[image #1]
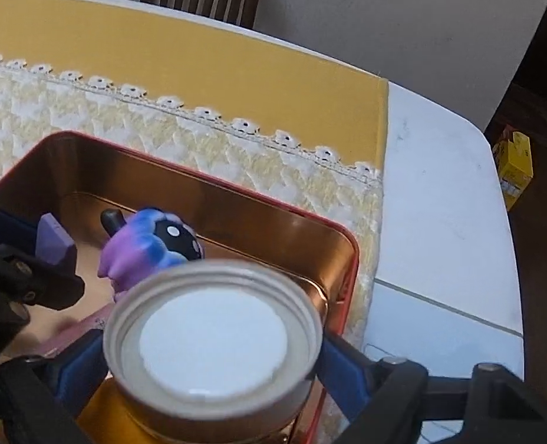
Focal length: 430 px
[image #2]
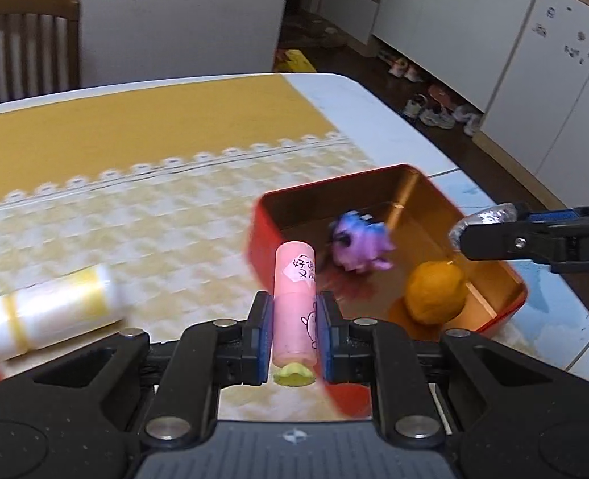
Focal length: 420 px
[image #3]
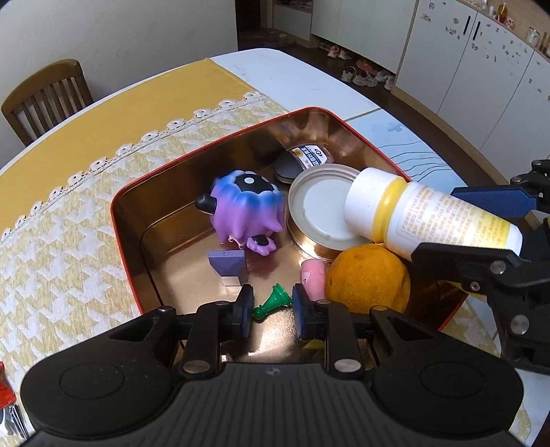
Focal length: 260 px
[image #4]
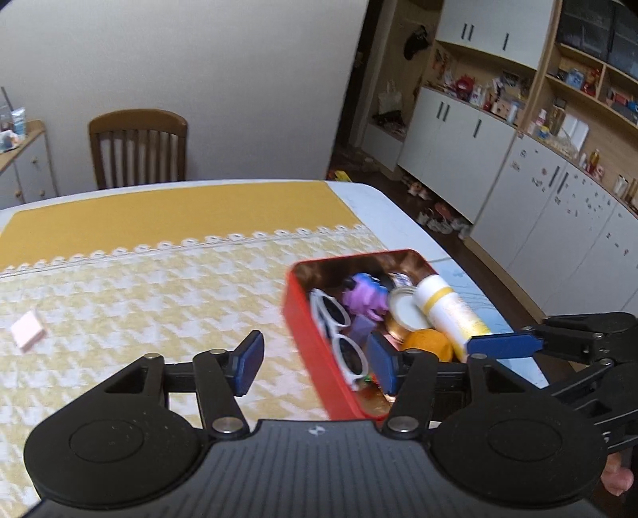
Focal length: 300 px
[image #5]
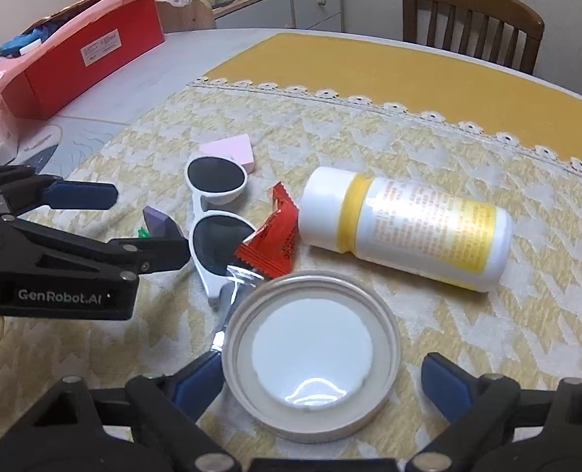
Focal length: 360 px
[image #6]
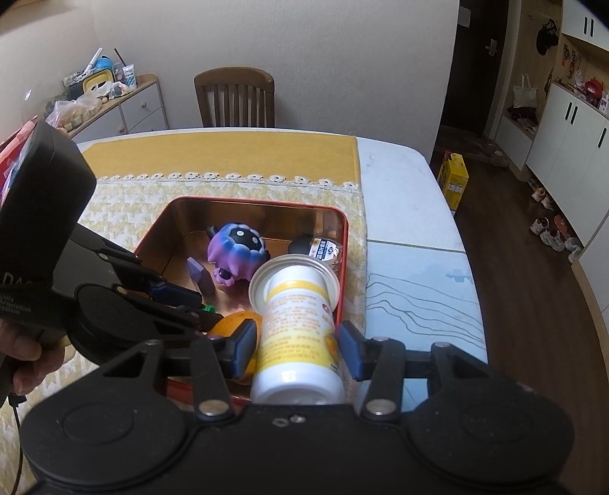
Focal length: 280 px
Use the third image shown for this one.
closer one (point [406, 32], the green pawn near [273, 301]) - the green pawn near [273, 301]
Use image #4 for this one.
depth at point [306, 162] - 1356 mm
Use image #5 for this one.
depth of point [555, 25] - 705 mm
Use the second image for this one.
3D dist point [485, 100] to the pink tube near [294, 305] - 2212 mm
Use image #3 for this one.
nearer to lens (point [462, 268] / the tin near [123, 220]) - point [462, 268]
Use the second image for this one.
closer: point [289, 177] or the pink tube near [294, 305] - the pink tube near [294, 305]
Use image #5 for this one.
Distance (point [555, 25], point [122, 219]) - 1124 mm
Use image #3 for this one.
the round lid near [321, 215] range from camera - 180 mm
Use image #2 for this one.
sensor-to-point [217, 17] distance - 1178 mm
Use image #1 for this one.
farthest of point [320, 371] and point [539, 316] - point [539, 316]
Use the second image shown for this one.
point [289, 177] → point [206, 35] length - 975 mm
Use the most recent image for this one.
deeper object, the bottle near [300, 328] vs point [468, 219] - point [468, 219]
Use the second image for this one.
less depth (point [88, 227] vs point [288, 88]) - point [88, 227]
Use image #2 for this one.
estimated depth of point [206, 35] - 1207 mm
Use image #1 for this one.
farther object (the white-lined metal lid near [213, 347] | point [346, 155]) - point [346, 155]
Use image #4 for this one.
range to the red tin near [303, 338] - 283 mm
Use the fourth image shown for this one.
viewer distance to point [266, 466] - 47 mm
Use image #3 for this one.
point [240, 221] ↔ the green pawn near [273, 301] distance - 57 mm
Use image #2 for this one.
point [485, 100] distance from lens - 1980 mm
